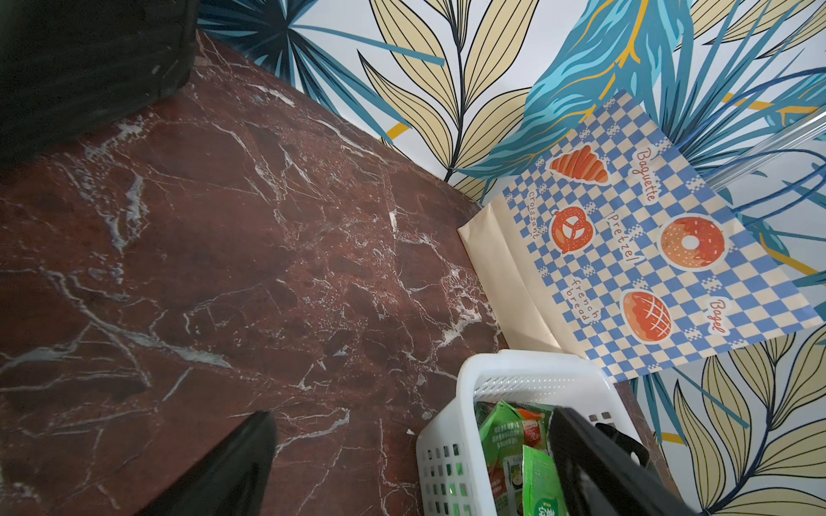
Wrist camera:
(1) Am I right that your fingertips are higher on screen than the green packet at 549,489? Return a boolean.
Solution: True.
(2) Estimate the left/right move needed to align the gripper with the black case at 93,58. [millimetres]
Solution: About 199 millimetres to the left, I think.
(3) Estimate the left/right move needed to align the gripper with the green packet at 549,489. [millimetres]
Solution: About 96 millimetres to the right, I think.
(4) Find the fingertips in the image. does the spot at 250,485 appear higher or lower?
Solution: The spot at 250,485 is lower in the image.
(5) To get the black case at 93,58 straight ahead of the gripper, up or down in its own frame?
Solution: In the gripper frame, pointing straight at the black case at 93,58 requires the gripper to move up.
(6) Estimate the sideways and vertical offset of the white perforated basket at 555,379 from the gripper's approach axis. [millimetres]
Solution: It's 147 millimetres to the right and 152 millimetres down in the gripper's frame.
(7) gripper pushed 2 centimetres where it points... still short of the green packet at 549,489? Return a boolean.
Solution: true
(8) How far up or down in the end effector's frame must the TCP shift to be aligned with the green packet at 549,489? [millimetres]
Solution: The gripper's vertical error to the green packet at 549,489, expressed in its own frame, is 140 millimetres down.
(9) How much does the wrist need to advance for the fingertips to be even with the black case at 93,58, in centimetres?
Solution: 15.1 centimetres.
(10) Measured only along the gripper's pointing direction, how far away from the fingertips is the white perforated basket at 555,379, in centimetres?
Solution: Roughly 15.1 centimetres.
